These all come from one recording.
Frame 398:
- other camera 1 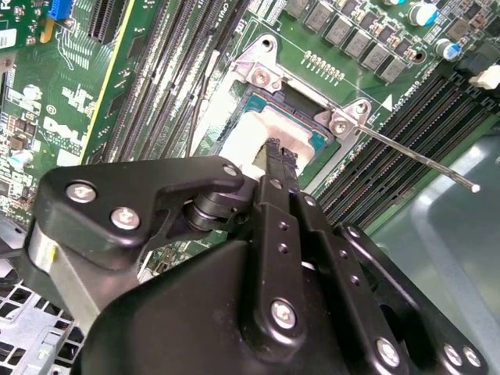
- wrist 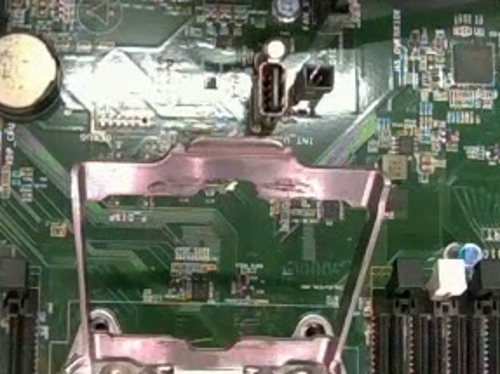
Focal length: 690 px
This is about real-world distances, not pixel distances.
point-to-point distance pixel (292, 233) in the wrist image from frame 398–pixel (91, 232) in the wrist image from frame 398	5 centimetres.
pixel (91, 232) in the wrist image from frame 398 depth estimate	18 centimetres.
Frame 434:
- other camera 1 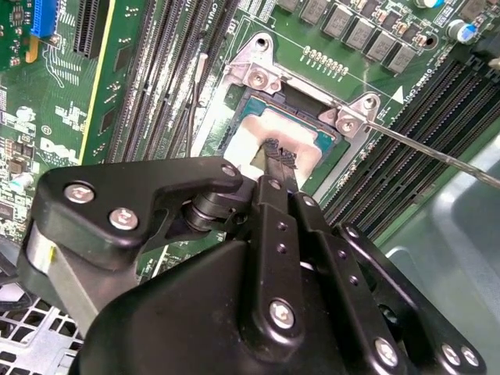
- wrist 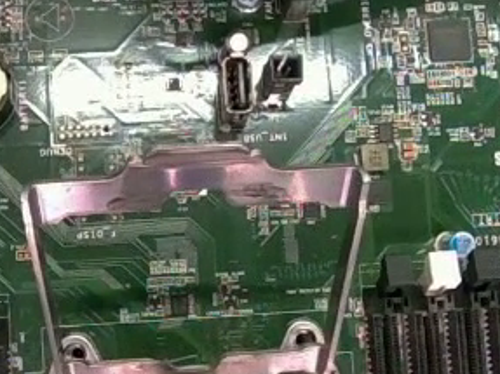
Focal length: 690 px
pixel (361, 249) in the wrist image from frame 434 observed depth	18 centimetres.
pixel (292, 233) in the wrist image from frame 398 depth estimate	18 centimetres.
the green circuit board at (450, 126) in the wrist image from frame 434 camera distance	19 centimetres.
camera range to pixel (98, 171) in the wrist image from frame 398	13 centimetres.
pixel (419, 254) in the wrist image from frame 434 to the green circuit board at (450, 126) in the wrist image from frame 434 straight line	3 centimetres.
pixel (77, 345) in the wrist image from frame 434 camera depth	16 centimetres.
